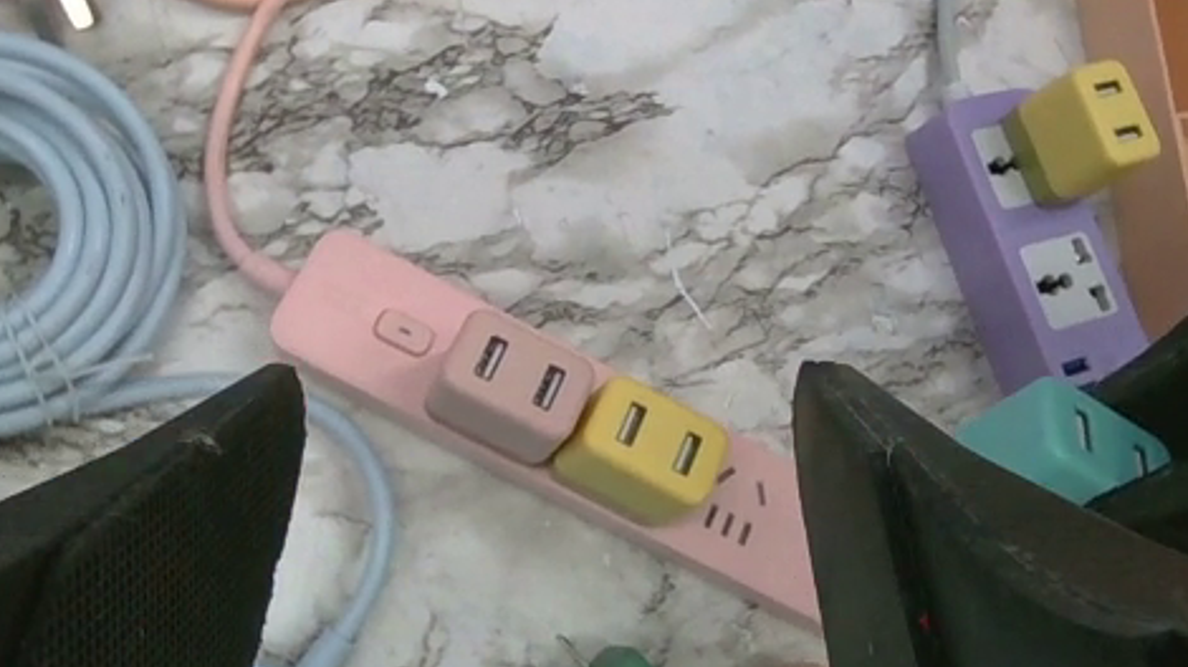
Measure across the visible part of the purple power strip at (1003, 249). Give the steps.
Physical span ≈ 5.7 cm
Endpoints: (954, 270), (1092, 214)
Span in pixels = √((1092 − 954)² + (270 − 214)²) = 149 px
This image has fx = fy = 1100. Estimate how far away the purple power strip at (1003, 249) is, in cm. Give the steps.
Depth = focal length × physical span / span in pixels = 1100 × 5.7 / 149 = 42.1 cm
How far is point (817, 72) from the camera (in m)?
0.454
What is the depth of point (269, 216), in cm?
37.3
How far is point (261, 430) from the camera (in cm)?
12.7
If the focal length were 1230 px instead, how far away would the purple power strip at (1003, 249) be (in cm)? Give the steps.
Depth = focal length × physical span / span in pixels = 1230 × 5.7 / 149 = 47.1 cm
